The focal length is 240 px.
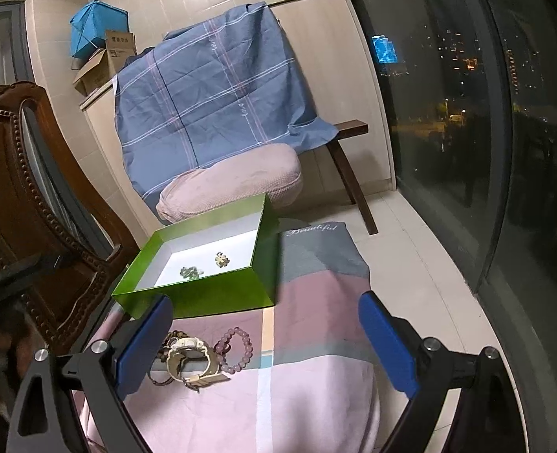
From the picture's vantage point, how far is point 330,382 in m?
0.195

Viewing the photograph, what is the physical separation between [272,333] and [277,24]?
44.56 inches

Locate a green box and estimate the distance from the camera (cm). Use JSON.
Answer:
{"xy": [200, 299], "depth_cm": 30.7}

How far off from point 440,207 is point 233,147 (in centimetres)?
92.6

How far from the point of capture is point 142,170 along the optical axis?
1004mm

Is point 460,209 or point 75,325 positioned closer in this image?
point 75,325

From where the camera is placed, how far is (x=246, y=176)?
552 mm

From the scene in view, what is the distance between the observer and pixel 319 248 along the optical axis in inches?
14.37

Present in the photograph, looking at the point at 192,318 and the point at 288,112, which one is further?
the point at 288,112

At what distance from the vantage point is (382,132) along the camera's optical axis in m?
1.058

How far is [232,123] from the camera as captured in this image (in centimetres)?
101.6

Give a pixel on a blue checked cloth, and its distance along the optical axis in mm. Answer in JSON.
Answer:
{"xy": [212, 99], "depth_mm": 961}

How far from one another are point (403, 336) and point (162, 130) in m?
1.215

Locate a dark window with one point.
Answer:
(467, 130)

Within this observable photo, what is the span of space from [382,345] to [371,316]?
0.016 metres

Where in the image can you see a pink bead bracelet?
(237,347)

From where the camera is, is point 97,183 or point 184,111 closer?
point 184,111

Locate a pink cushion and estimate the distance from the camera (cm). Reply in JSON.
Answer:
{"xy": [231, 185], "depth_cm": 52.9}

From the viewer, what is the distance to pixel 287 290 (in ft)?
1.049

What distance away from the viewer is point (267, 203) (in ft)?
1.366

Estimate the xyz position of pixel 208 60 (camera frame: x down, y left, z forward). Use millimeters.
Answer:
(-749, 304, 867)

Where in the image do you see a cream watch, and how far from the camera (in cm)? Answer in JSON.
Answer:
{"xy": [192, 360], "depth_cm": 26.4}

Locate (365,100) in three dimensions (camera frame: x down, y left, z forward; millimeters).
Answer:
(-594, -418, 978)
